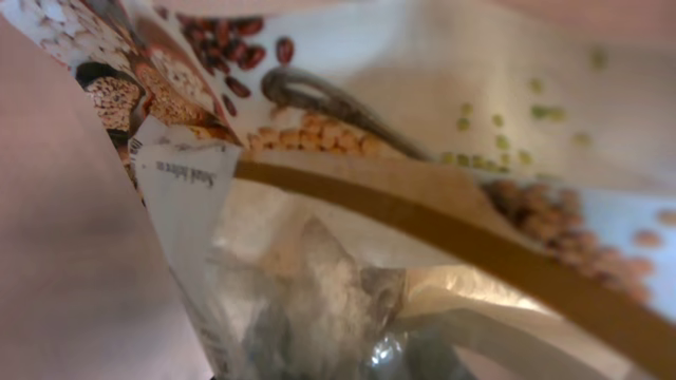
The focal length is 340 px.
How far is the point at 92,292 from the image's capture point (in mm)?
346

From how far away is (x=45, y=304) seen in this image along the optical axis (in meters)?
0.33

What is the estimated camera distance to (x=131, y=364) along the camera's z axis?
1.188 ft

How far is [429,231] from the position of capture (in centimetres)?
8.4

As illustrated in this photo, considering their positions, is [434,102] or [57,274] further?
[57,274]

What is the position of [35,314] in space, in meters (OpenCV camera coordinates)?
(-0.295, 0.119, 0.329)

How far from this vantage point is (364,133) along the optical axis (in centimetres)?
9.0

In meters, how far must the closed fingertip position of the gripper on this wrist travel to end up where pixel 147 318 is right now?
0.35

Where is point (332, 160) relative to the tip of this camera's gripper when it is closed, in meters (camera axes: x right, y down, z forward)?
(-0.001, -0.042, -0.002)

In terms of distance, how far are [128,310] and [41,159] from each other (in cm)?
17.2

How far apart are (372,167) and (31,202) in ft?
1.26

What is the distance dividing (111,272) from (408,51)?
1.267ft

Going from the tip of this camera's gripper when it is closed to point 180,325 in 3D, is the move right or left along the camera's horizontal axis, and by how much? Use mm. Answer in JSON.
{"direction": "left", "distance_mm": 176}

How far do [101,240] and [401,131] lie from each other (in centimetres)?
37.1

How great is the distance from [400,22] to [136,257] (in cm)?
37.5

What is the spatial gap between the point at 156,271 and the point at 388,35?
0.37 meters

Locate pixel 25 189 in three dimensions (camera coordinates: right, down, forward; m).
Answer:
(-0.298, -0.002, 0.322)

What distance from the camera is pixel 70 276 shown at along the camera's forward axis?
1.109ft

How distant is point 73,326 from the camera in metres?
0.34

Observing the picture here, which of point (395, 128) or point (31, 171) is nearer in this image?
point (395, 128)

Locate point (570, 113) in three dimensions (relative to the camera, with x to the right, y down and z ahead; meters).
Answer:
(0.054, -0.018, 0.080)

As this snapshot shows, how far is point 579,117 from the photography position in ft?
0.26

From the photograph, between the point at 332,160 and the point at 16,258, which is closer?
the point at 332,160

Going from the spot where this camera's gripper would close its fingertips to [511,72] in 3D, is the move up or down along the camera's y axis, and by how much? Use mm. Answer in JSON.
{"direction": "up", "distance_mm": 63}

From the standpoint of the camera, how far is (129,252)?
1.169ft
